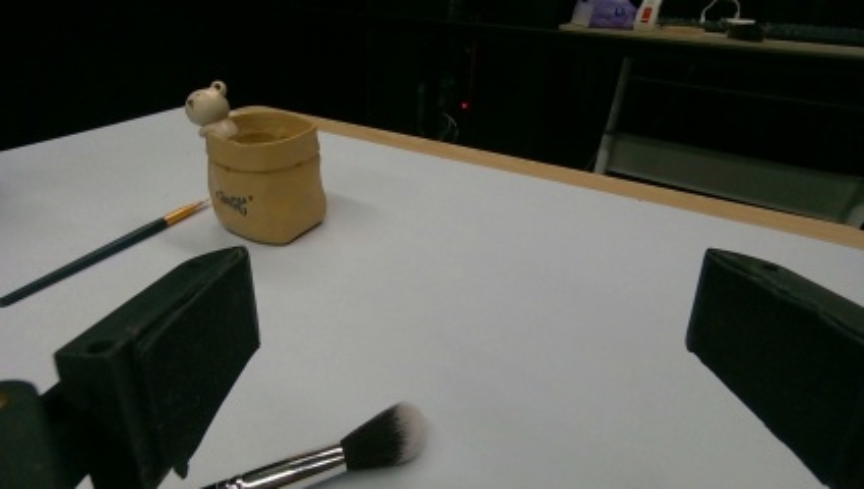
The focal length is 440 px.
If this photo were mirrored side-to-side, on which side of centre would the pot near (265, 178) be: left or right?
Answer:
right
Dragging the pot near (265, 178) to the right in the image: away from the centre or toward the centre?
Answer:
toward the centre
